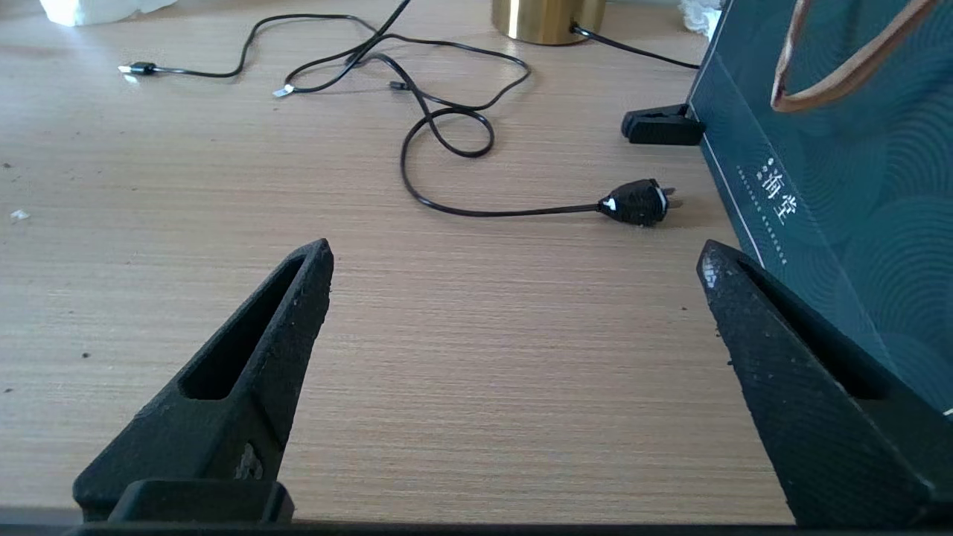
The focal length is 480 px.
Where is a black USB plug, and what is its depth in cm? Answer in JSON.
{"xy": [636, 205], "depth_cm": 34.3}
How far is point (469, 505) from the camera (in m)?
0.231
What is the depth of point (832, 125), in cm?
25.9
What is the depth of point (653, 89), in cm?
47.2
